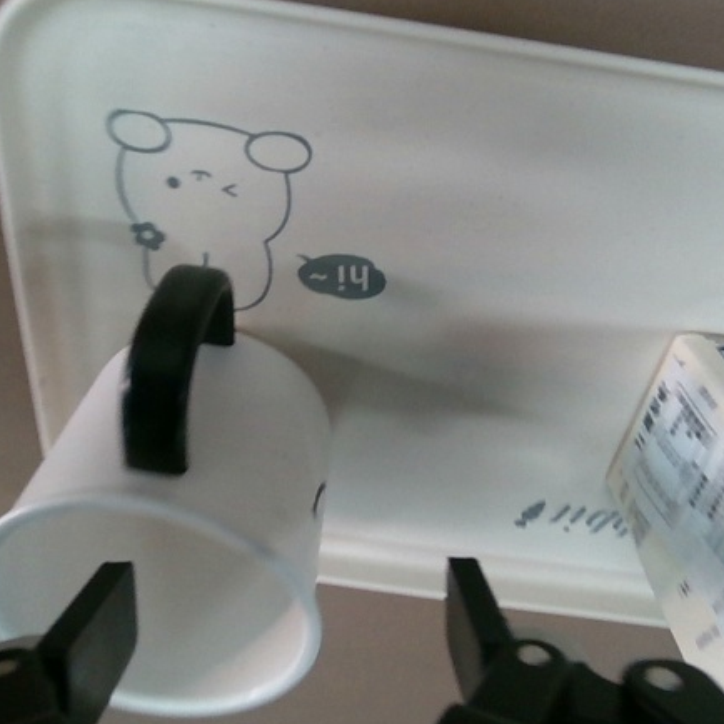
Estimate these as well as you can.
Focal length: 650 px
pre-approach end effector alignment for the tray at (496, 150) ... 2.2 in to the right / 4.5 in up
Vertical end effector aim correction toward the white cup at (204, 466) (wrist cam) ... Up
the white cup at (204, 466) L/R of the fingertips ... Left
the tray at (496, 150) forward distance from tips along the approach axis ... 1.2 in
